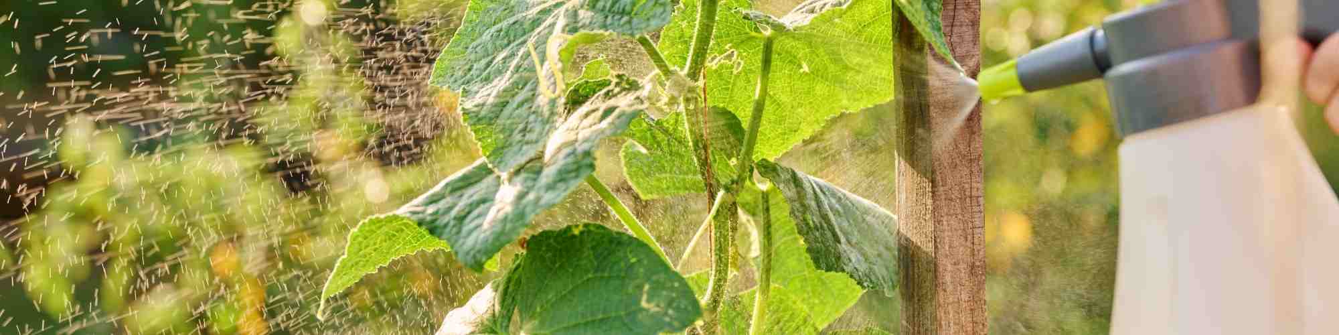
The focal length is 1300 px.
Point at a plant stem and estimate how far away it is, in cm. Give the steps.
Position in the image: (755, 112)
Opposite edges: (738, 187), (770, 33)
Apparent span = √((770 − 738)² + (187 − 33)²) = 157 px
Real span ≈ 8.0 cm
Depth = focal length × real span / apparent span = 1300 × 8.0 / 157 = 66.2 cm
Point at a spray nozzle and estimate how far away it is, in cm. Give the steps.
Position in the image: (1048, 65)
Opposite edges: (981, 88), (1106, 48)
Apparent span = √((1106 − 981)² + (88 − 48)²) = 131 px
Real span ≈ 4.7 cm
Depth = focal length × real span / apparent span = 1300 × 4.7 / 131 = 46.6 cm
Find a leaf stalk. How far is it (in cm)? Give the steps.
Position in the image: (625, 216)
Opposite edges: (586, 175), (672, 264)
Apparent span = √((672 − 586)² + (264 − 175)²) = 124 px
Real span ≈ 6.4 cm
Depth = focal length × real span / apparent span = 1300 × 6.4 / 124 = 67.1 cm
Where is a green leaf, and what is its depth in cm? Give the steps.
Position in the image: (525, 187)
Opposite edges: (439, 236), (643, 99)
Apparent span = √((643 − 439)² + (236 − 99)²) = 246 px
Real span ≈ 10.4 cm
Depth = focal length × real span / apparent span = 1300 × 10.4 / 246 = 55.0 cm
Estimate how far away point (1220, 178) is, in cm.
42.1
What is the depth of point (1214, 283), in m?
0.42
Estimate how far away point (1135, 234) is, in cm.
44.2
